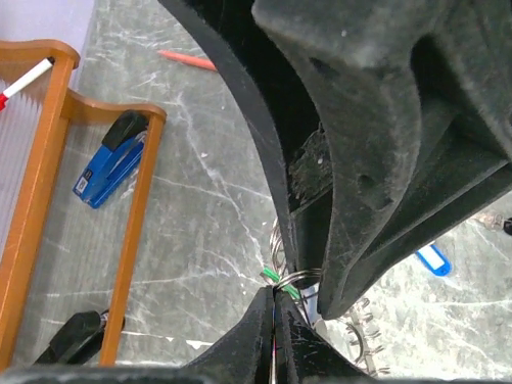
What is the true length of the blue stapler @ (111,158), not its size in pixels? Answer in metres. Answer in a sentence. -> In real life, the blue stapler @ (111,158) is about 0.150 m long.
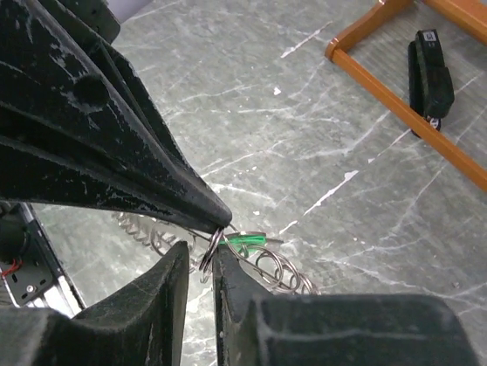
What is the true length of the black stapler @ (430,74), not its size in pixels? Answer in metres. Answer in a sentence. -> In real life, the black stapler @ (430,74) is about 0.137 m long.
